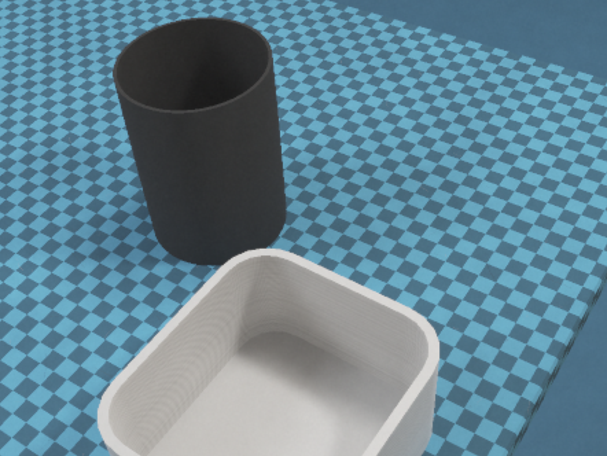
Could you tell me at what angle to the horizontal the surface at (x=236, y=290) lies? Roughly 90 degrees.
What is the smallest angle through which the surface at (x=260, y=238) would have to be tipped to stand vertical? Roughly 1 degree.
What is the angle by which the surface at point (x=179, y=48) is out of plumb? Roughly 0 degrees.
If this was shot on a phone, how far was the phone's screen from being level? Roughly 44 degrees.
